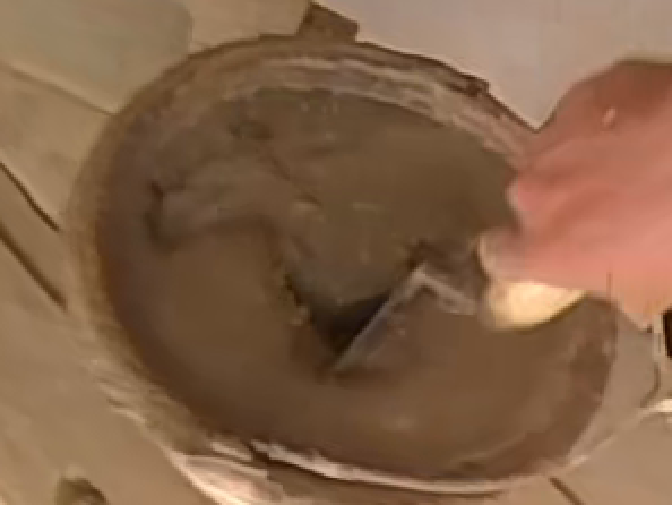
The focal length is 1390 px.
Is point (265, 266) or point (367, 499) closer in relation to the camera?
point (367, 499)

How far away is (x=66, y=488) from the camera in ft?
2.372

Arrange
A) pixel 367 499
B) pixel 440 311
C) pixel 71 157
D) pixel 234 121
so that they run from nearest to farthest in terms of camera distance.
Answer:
pixel 367 499, pixel 440 311, pixel 234 121, pixel 71 157

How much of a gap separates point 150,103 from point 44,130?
19.3cm

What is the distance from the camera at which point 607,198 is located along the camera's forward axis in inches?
18.86

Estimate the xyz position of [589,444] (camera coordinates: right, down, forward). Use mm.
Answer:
(109, 83, 608)

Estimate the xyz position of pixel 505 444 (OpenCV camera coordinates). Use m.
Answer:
(0.075, 0.086, 0.626)

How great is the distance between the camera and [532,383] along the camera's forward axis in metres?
0.643

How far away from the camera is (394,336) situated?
2.107 ft

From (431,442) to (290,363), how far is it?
7.2 centimetres

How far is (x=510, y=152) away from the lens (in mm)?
703

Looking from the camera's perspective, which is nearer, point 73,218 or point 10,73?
point 73,218

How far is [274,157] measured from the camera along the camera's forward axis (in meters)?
0.710

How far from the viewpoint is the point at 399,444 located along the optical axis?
61.8 centimetres

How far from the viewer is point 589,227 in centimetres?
48.6

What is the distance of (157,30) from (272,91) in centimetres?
15.2

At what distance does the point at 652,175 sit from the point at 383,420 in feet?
0.675

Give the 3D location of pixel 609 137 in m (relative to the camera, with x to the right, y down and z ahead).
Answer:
(0.093, -0.039, 0.479)

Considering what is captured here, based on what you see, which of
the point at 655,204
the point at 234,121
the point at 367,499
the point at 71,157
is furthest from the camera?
the point at 71,157

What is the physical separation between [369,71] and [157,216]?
0.439 ft

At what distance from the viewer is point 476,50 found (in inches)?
49.16

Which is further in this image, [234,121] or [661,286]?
[234,121]

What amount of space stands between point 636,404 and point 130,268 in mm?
235
